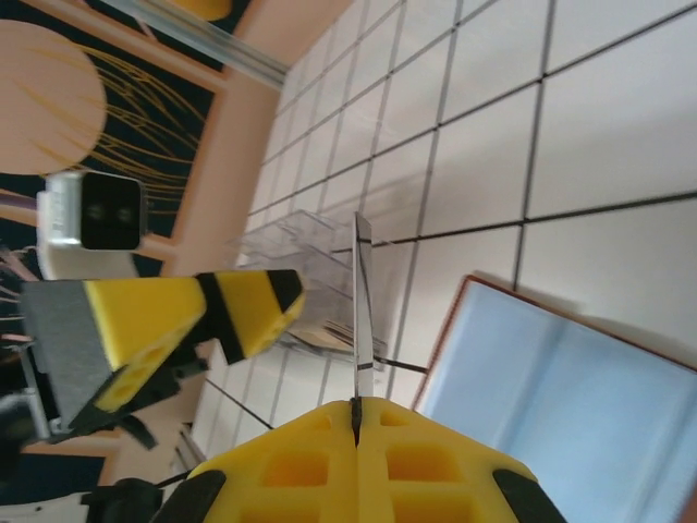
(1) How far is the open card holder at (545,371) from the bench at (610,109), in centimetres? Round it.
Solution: 15
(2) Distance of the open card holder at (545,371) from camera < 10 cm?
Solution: No.
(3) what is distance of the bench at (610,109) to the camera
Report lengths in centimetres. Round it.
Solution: 23
